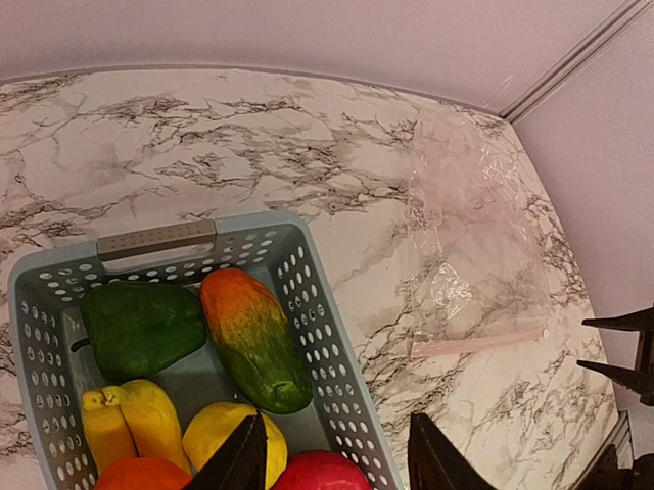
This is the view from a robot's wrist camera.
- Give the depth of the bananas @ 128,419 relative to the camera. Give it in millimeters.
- 175 mm
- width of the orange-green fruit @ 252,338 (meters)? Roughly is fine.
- 0.06 m
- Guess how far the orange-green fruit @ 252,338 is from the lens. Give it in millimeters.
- 225 mm
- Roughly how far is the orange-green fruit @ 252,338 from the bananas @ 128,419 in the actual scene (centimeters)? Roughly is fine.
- 10 cm
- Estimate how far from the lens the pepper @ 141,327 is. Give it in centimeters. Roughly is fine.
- 19 cm
